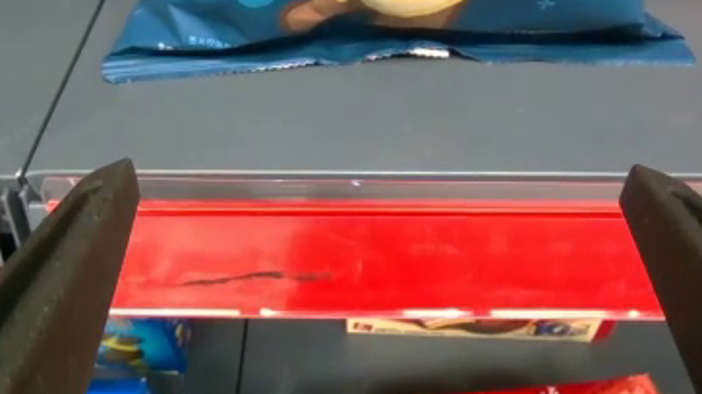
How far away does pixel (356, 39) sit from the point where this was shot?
Roughly 22.8 cm.
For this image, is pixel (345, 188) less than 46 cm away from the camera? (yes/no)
yes
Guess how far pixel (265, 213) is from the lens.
The camera is 18.9 cm from pixel (265, 213).
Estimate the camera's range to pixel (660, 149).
20.0 cm or so.
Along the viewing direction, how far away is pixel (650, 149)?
Depth: 20.1 cm.
